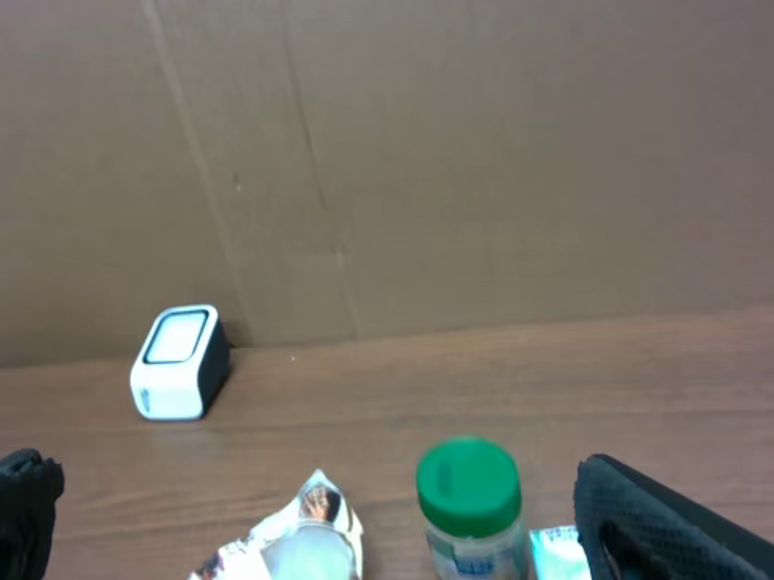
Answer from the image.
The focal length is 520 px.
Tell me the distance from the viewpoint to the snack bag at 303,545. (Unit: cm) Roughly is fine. 36
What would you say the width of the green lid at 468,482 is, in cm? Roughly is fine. 6
